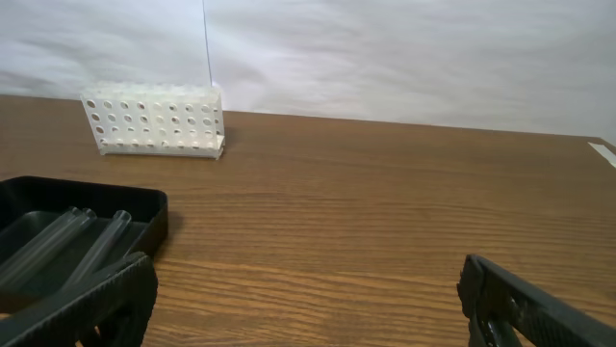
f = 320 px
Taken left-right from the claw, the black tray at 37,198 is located 31.2 centimetres to the left.
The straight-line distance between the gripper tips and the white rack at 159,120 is 41.7 centimetres.
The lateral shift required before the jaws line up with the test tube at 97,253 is 21.4 centimetres to the left.
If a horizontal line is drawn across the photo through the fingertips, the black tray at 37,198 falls above it.
